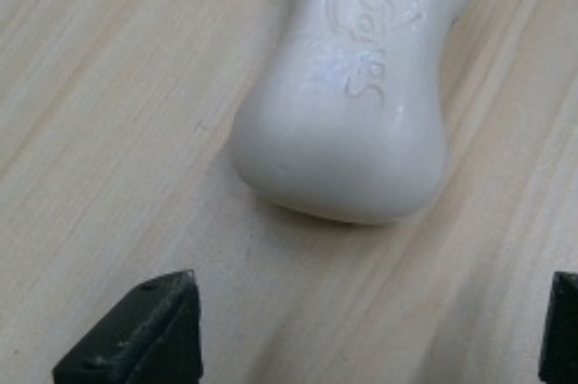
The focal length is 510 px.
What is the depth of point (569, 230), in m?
0.134
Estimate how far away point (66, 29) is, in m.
0.155
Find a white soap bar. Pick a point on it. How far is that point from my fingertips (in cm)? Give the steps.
Where the fingertips would meet: at (373, 300), depth ≈ 11.2 cm
White soap bar: at (340, 148), depth ≈ 11.2 cm
Forward = object depth - fingertip depth = 11.2 - 11.2 = 0.0 cm
Right of the fingertips ≈ -0.7 cm
Down from the fingertips ≈ -3.3 cm
Straight-line distance = √(forward² + right² + down²) = √(0.0² + (-0.7)² + (-3.3)²) = 3.4 cm
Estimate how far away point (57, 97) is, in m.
0.148
